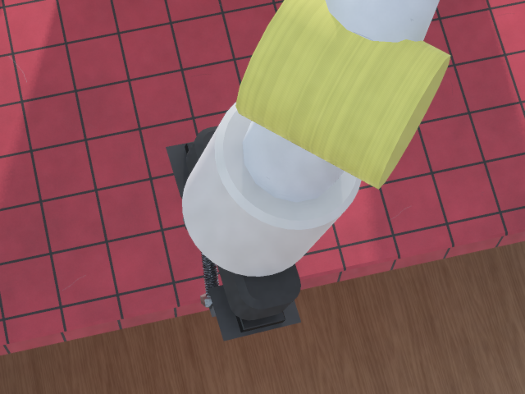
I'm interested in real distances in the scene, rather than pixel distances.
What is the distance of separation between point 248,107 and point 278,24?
35mm

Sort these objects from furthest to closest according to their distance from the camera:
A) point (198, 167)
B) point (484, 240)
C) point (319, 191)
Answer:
point (484, 240) > point (198, 167) > point (319, 191)

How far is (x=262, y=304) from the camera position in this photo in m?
0.629

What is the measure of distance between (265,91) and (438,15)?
584 mm

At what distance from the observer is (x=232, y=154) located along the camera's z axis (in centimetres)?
56.9

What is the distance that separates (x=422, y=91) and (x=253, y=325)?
0.205 metres

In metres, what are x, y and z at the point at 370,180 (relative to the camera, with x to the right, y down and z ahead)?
(0.040, -0.006, 0.503)

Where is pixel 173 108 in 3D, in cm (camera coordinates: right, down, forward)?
(-6.8, -6.7, 101.9)

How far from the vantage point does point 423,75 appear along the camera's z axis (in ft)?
1.591

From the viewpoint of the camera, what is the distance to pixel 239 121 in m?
0.575

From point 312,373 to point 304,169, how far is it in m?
1.158

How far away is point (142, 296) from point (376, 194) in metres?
0.189

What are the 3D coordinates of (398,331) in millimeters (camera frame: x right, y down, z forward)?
(172, 169, 1694)

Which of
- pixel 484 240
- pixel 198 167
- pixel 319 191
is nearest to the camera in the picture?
pixel 319 191

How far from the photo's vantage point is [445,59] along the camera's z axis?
1.620ft

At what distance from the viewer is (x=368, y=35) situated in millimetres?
490

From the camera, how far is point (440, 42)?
1045 millimetres

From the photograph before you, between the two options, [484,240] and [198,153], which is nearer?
[198,153]

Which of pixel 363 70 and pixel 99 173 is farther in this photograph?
pixel 99 173

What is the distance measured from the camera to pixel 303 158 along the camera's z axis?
528 millimetres

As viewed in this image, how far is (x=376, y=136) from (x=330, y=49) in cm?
3.6

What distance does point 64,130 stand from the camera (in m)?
1.010

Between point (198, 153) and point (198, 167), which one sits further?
point (198, 153)
